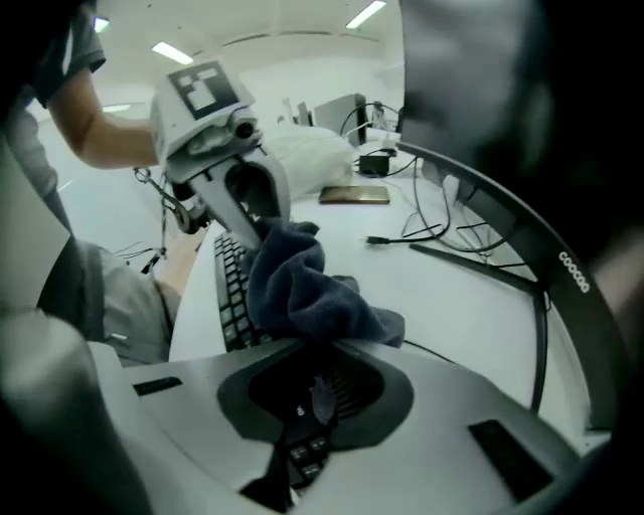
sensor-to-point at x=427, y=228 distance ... 23.2 centimetres.
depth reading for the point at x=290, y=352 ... 7.7 centimetres.
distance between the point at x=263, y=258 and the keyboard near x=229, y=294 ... 10.7 centimetres.
